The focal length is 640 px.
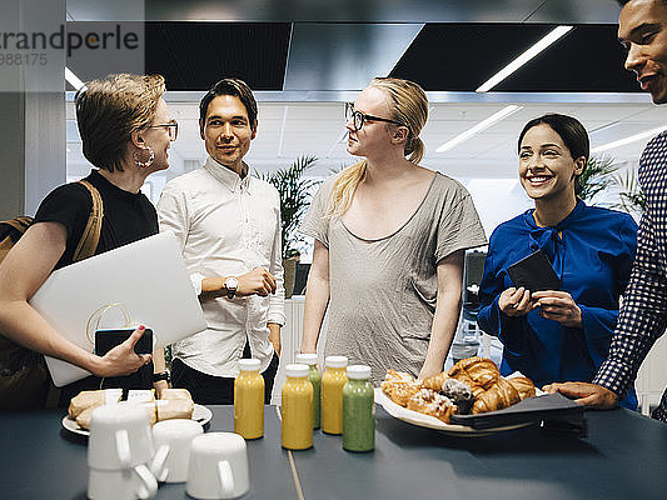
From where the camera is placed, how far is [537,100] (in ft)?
16.4

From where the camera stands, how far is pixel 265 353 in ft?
7.30

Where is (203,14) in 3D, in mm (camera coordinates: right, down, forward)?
(-601, -1088, 2936)

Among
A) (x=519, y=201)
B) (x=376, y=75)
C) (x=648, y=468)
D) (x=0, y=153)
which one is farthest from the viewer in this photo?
(x=519, y=201)

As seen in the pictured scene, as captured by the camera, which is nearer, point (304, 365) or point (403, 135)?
point (304, 365)

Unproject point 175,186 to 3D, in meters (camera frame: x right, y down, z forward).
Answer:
(-0.54, -0.22, 2.19)

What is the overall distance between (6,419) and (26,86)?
61.3 inches

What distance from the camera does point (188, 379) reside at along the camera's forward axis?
2090 mm

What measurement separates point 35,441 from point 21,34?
1.81m

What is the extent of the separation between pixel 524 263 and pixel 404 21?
5.82 ft

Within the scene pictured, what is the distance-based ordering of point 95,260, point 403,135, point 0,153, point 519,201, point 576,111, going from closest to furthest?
point 95,260, point 403,135, point 0,153, point 576,111, point 519,201

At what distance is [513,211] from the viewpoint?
41.1 ft

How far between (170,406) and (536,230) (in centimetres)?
132

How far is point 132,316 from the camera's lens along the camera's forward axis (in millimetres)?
1375

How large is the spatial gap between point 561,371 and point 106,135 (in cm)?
143

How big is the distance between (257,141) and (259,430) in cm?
868

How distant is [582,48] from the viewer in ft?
12.3

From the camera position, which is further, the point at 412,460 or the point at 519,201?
the point at 519,201

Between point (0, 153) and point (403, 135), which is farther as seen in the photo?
point (0, 153)

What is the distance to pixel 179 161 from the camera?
11.1 meters

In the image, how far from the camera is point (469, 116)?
318 inches

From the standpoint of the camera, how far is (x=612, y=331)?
1.79 m

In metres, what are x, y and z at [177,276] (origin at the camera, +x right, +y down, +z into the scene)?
(-0.34, 0.06, 1.39)
